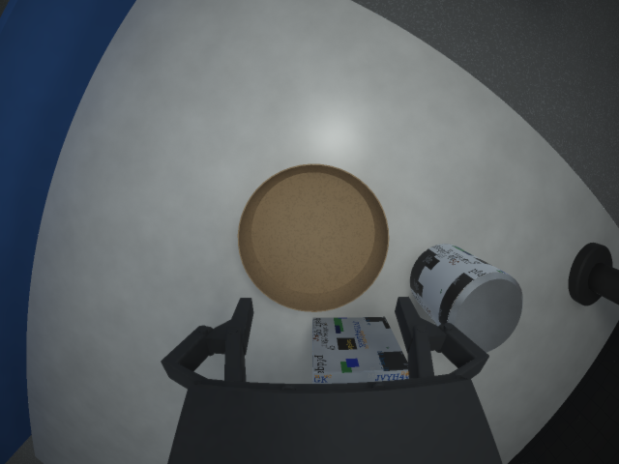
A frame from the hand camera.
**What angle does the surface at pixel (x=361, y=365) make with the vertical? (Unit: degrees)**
0

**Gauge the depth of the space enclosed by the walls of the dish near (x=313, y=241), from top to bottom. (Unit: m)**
0.030

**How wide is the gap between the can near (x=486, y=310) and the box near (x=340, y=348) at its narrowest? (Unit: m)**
0.039

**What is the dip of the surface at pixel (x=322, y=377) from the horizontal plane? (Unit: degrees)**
2

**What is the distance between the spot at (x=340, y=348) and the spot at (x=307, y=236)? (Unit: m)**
0.114

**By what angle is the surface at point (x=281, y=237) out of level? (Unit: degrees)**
0

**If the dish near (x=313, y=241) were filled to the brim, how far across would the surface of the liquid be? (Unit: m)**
0.136

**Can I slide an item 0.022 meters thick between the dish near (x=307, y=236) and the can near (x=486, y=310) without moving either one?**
Yes.

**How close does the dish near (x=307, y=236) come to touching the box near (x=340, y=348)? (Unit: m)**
0.022

